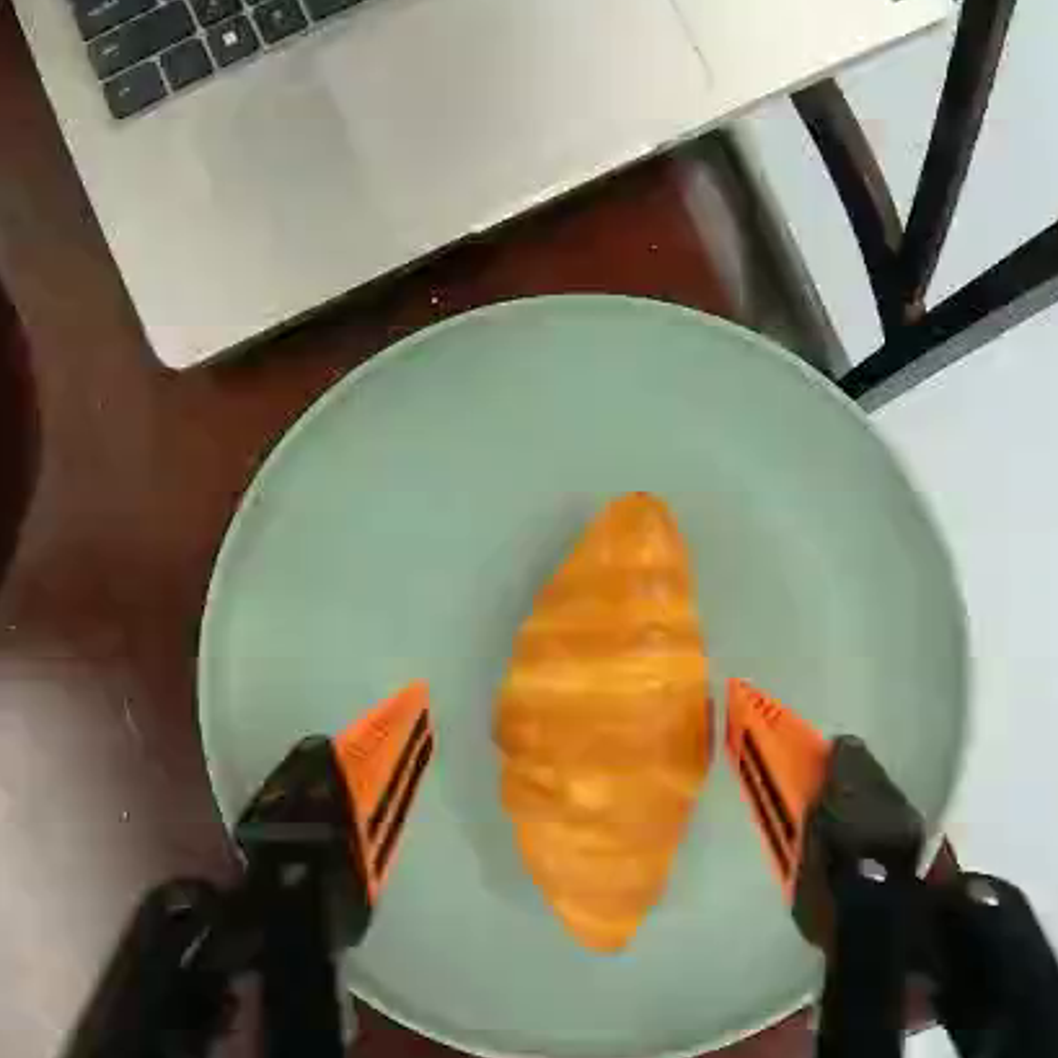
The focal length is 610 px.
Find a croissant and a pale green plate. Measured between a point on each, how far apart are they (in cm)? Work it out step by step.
Croissant: pixel (606, 717), depth ≈ 17.2 cm
Pale green plate: pixel (324, 526), depth ≈ 20.8 cm
Gap in the image plane ≈ 11.0 cm
Depth gap = 20.8 - 17.2 = 3.6 cm
Straight-line distance = √(gap in the image plane² + depth gap²) = √(11.0² + 3.6²) = 11.6 cm
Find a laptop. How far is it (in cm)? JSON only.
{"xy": [373, 164], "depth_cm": 21.0}
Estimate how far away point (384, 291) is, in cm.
22.2
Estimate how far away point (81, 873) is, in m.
0.219
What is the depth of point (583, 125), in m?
0.209
